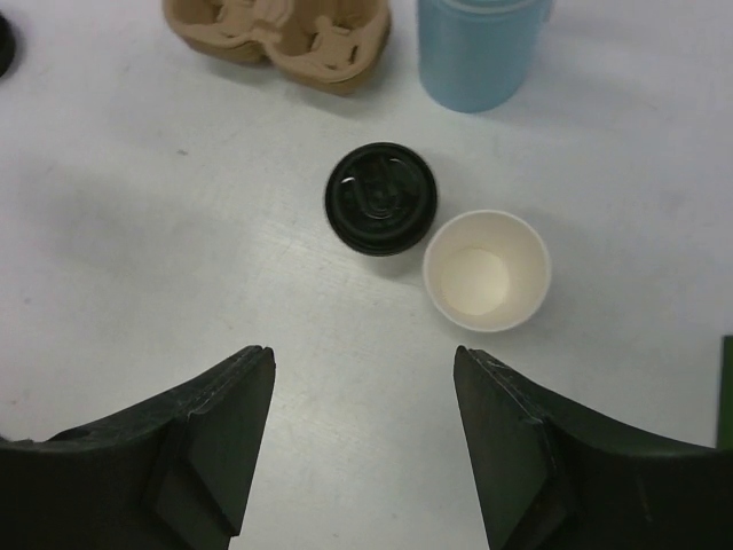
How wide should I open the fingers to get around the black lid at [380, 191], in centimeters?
8.4 cm
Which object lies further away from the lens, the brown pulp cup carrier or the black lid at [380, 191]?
the brown pulp cup carrier
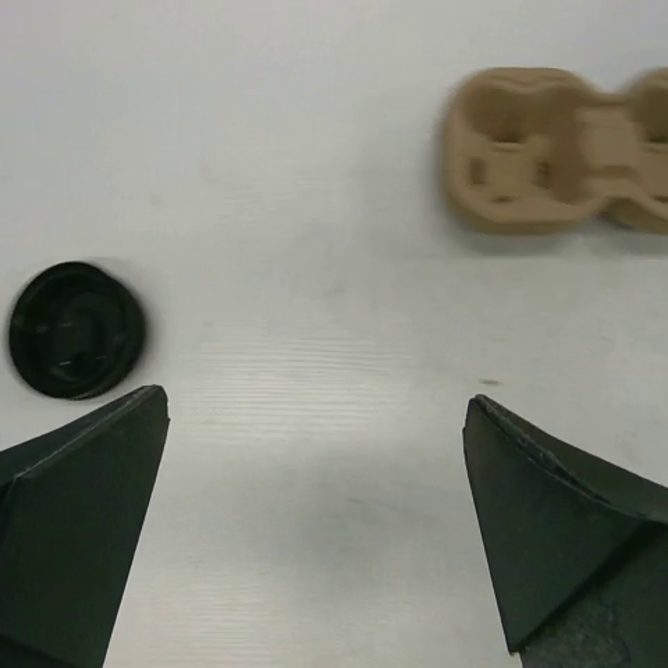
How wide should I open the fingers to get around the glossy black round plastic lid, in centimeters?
9.2 cm
